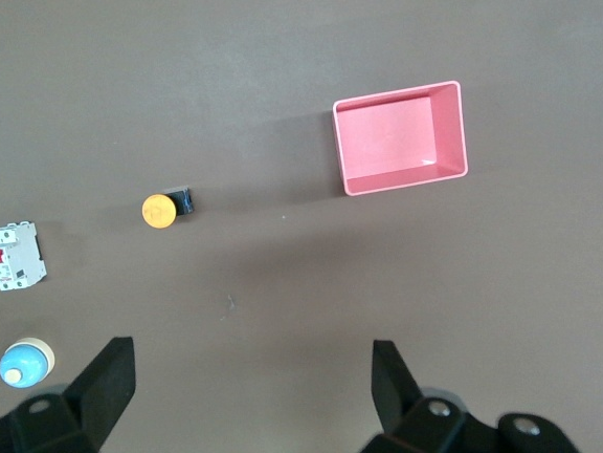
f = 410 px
### What advance is still needed to bring the fingertips level with the pink box at (399, 138)? Tell me briefly.
Approx. 0.374 meters.

### The yellow button at (159, 211): still ahead of the fingertips after they advance 0.4 meters in the direction they face?
no

### What up/down adjustment of the end effector, in its own frame, centers it on the pink box at (399, 138)? Answer in a sentence.
Move 0.100 meters up.

### Is the pink box at (399, 138) leftward or rightward of the gripper? Answer in a sentence.
I'm going with right.

### Tell me the sideways distance I'd have to cover to line up with the yellow button at (159, 211). Tell me briefly.
Close to 0.127 meters left.

### How far above or below the gripper's pointing line does the yellow button at (159, 211) sit in the in-hand camera? Answer in a sentence.
Move 0.016 meters up.

